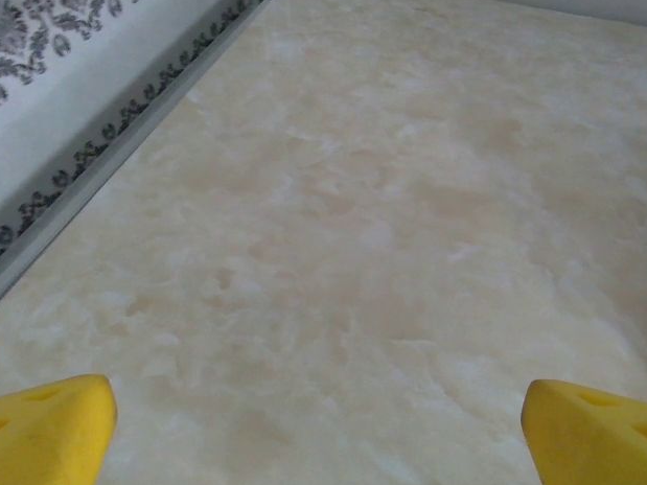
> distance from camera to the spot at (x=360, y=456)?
That's 180 mm.
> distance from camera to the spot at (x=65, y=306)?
That's 219 mm.
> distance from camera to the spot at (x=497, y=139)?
That's 295 mm.
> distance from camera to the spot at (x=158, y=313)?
That's 217 mm.
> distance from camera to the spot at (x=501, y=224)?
That's 253 mm.
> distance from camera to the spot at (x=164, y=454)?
That's 179 mm.
